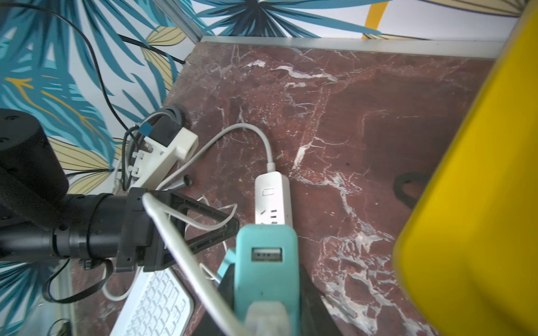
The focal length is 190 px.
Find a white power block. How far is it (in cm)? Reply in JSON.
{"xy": [271, 183], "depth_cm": 24.5}
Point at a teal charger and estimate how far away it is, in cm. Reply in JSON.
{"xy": [266, 279], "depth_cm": 7.2}
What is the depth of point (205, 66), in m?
0.48
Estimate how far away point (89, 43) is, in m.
0.45
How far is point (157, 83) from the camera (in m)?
0.58
